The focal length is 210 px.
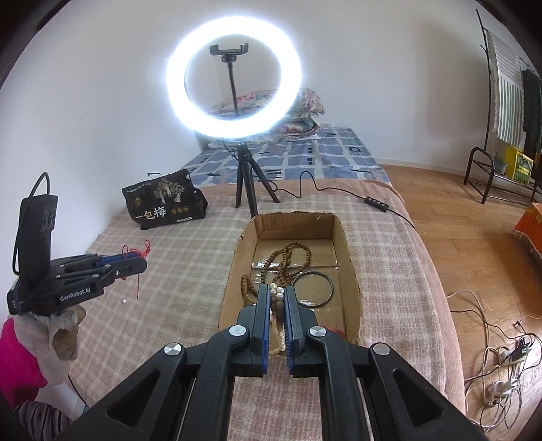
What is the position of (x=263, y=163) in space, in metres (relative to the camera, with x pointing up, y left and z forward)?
(0.319, 0.039, 0.877)

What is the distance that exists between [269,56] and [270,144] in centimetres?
81.4

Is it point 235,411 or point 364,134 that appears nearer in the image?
point 235,411

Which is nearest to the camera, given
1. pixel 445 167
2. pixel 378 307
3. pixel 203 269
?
pixel 378 307

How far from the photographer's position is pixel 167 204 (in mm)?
516

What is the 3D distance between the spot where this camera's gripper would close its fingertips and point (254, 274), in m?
0.237

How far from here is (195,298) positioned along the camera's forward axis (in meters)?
0.341

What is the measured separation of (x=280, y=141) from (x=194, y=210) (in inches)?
31.72

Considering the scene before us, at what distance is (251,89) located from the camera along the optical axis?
4.318ft

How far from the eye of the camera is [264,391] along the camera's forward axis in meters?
0.211

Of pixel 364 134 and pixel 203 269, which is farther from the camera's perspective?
pixel 364 134

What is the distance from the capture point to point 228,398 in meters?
0.048

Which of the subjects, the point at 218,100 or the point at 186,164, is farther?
the point at 218,100

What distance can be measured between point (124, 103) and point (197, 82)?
2.200 ft

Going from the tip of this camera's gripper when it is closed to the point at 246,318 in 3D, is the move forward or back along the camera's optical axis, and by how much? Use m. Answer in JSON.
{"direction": "back", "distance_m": 0.039}

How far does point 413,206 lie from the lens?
1.027m

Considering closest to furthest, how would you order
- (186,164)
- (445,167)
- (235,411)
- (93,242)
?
1. (235,411)
2. (93,242)
3. (186,164)
4. (445,167)

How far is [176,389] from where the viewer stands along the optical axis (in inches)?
1.98

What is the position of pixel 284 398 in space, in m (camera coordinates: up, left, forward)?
(-0.202, -0.015, 0.201)

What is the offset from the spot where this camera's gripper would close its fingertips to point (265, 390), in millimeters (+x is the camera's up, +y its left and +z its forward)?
(-160, 11, 83)

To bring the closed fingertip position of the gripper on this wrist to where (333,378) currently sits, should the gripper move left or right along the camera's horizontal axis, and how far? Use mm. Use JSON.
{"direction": "right", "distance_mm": 18}

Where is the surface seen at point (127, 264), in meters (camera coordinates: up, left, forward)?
(-0.030, 0.155, 0.182)

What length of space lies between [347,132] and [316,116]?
358mm

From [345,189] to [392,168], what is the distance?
1.277 meters

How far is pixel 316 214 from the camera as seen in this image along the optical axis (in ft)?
1.266

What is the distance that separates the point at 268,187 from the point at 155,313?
0.393m

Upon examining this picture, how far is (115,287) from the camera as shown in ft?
1.222
